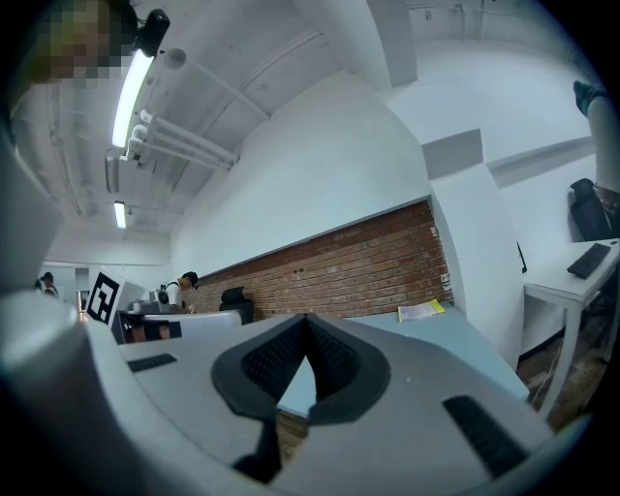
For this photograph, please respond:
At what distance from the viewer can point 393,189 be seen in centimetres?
79.4

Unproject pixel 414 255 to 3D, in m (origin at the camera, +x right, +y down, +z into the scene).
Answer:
(0.691, 0.075, 0.828)

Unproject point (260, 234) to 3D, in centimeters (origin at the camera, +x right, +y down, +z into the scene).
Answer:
(-46.0, -8.5, 136.4)

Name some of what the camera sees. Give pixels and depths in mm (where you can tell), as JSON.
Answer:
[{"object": "red brick wall", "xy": [349, 265], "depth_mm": 1051}, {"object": "blue tabletop", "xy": [456, 334]}]

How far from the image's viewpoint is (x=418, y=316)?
645 millimetres

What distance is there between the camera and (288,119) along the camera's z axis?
1302mm

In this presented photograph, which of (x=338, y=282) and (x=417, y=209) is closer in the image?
(x=417, y=209)

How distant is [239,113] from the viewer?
1352mm

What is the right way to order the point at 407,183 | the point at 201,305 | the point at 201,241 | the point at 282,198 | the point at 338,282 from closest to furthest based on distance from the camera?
1. the point at 407,183
2. the point at 338,282
3. the point at 282,198
4. the point at 201,241
5. the point at 201,305

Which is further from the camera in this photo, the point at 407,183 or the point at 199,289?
the point at 199,289

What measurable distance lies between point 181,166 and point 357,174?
8.756ft

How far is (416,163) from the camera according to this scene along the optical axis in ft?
2.354

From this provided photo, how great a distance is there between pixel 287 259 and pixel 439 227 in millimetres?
1206

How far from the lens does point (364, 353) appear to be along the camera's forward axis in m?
0.052

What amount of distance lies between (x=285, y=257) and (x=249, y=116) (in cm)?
181.7

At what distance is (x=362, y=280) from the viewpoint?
993 millimetres

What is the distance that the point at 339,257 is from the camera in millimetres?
1094

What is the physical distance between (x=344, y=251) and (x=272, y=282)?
2.600 ft
